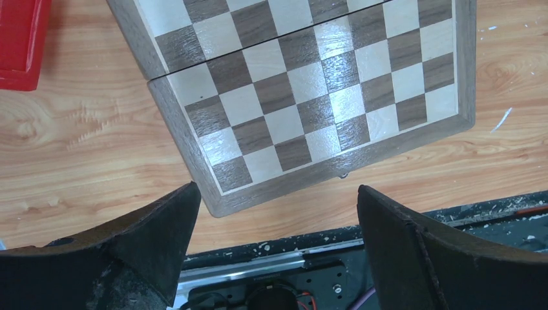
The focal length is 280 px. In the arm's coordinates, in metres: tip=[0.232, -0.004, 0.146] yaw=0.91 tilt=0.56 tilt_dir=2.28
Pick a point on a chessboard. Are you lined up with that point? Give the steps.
Chessboard: at (303, 106)
Where the gripper would land: (260, 134)
Gap right in the picture: about 0.038 m
Gap up in the picture: about 0.026 m
Picture right, in the arm's axes = (cos(yaw), sin(yaw)) = (cos(0.91), sin(0.91)) = (0.614, 0.790)
Picture up, in the arm's axes = (-sin(yaw), cos(yaw)) = (-0.790, 0.614)
Move = gap right * picture right + gap up * picture up = 0.038 * (0.614, 0.790) + 0.026 * (-0.790, 0.614) = (0.003, 0.046) m
Goal = tip + move = (0.232, -0.004) + (0.003, 0.046) = (0.235, 0.042) m
Length of the move = sqrt(0.003^2 + 0.046^2) = 0.046 m
Lined up (within 0.02 m)? 0.046 >= 0.02, so no
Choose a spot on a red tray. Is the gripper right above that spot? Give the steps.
Red tray: at (23, 13)
Where the gripper would land: (260, 134)
Gap right in the picture: about -0.170 m
Gap up in the picture: about 0.095 m
Picture right, in the arm's axes = (cos(yaw), sin(yaw)) = (cos(0.91), sin(0.91)) = (0.614, 0.790)
Picture up, in the arm's axes = (-sin(yaw), cos(yaw)) = (-0.790, 0.614)
Move = gap right * picture right + gap up * picture up = -0.170 * (0.614, 0.790) + 0.095 * (-0.790, 0.614) = (-0.179, -0.076) m
Goal = tip + move = (0.232, -0.004) + (-0.179, -0.076) = (0.053, -0.080) m
Length of the move = sqrt((-0.179)^2 + (-0.076)^2) = 0.194 m
Lined up (within 0.02 m)? 0.194 >= 0.02, so no
